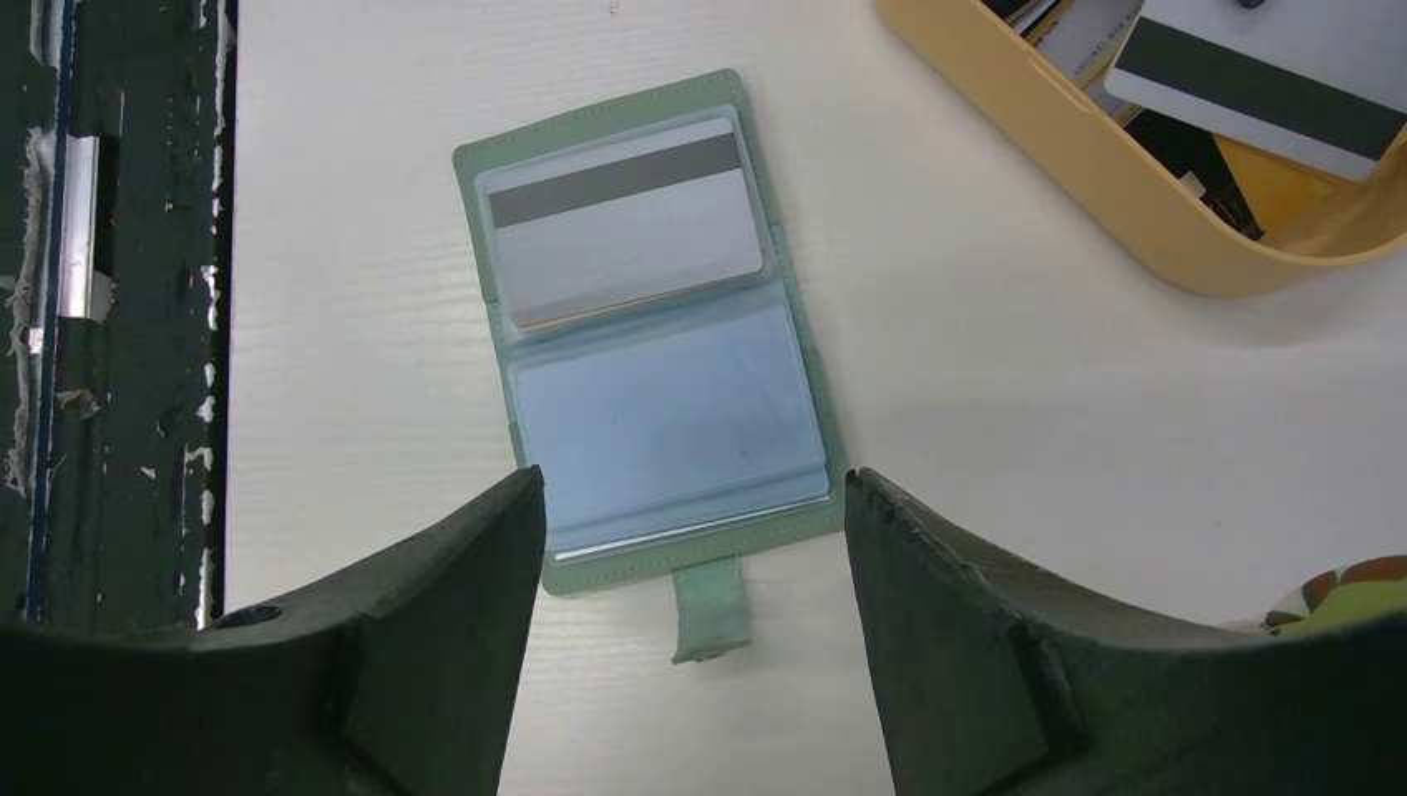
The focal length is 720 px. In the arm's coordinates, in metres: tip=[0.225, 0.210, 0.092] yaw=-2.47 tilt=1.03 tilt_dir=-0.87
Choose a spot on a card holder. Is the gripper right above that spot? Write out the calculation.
Card holder: pixel (671, 418)
Going straight down, the gripper lands at: (706, 488)
Error right in the image ≈ -0.012 m
Error up in the image ≈ 0.022 m
Image right, in the arm's axes = (cos(yaw), sin(yaw)) = (cos(-2.47), sin(-2.47)) = (-0.783, -0.622)
Image up, in the arm's axes = (-sin(yaw), cos(yaw)) = (0.622, -0.783)
Move = error right × image right + error up × image up = -0.012 × (-0.783, -0.622) + 0.022 × (0.622, -0.783) = (0.023, -0.010) m
Target = tip + move = (0.225, 0.210) + (0.023, -0.010) = (0.248, 0.200) m
Length of the move = √(0.023² + (-0.010)²) = 0.025 m
Lined up (within 0.02 m)? 0.025 ≥ 0.02, so no
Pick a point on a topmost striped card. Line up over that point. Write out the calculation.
Topmost striped card: pixel (1276, 73)
Going straight down, the gripper lands at: (706, 488)
Error right in the image ≈ 0.166 m
Error up in the image ≈ 0.119 m
Image right, in the arm's axes = (cos(yaw), sin(yaw)) = (cos(-2.47), sin(-2.47)) = (-0.783, -0.622)
Image up, in the arm's axes = (-sin(yaw), cos(yaw)) = (0.622, -0.783)
Move = error right × image right + error up × image up = 0.166 × (-0.783, -0.622) + 0.119 × (0.622, -0.783) = (-0.056, -0.196) m
Target = tip + move = (0.225, 0.210) + (-0.056, -0.196) = (0.169, 0.014) m
Length of the move = √((-0.056)² + (-0.196)²) = 0.204 m
Lined up to begin with (within 0.02 m)? 0.204 ≥ 0.02, so no
